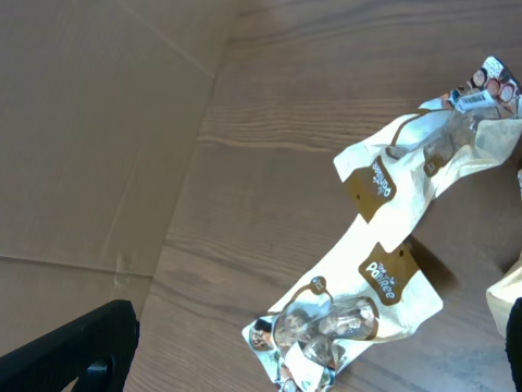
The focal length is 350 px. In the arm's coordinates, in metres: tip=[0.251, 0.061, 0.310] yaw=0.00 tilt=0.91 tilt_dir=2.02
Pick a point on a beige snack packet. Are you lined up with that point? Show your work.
Beige snack packet: pixel (445, 142)
Spot straight below the gripper: (454, 320)
Error right in the picture ≈ 0.018 m (measured parallel to the ground, though from here the point appears left of the landing spot)
Error up in the picture ≈ 0.182 m
Picture right, in the arm's axes = (cos(yaw), sin(yaw)) = (cos(0.00), sin(0.00)) = (1.000, 0.000)
Picture up, in the arm's axes = (-sin(yaw), cos(yaw)) = (0.000, 1.000)
Move = error right × picture right + error up × picture up = 0.018 × (1.000, 0.000) + 0.182 × (0.000, 1.000) = (0.018, 0.182) m
New position = tip + move = (0.251, 0.061) + (0.018, 0.182) = (0.269, 0.243) m
Length of the move = √(0.018² + 0.182²) = 0.183 m
Lined up (within 0.02 m)? 0.183 ≥ 0.02, so no
